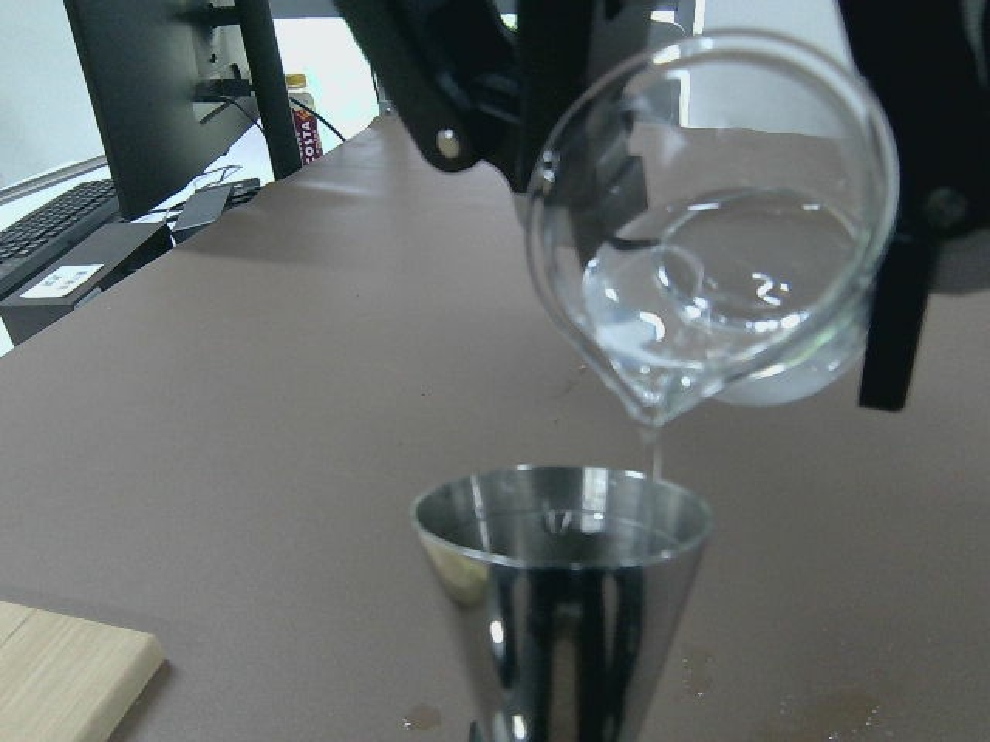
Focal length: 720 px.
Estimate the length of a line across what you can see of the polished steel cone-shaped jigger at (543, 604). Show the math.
Physical size ≈ 3.5 cm
Opposite edges: (446, 604), (682, 604)
Apparent size = 682 - 446 = 236 px
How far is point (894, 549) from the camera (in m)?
0.36
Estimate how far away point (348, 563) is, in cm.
36.6
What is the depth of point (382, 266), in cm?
68.4
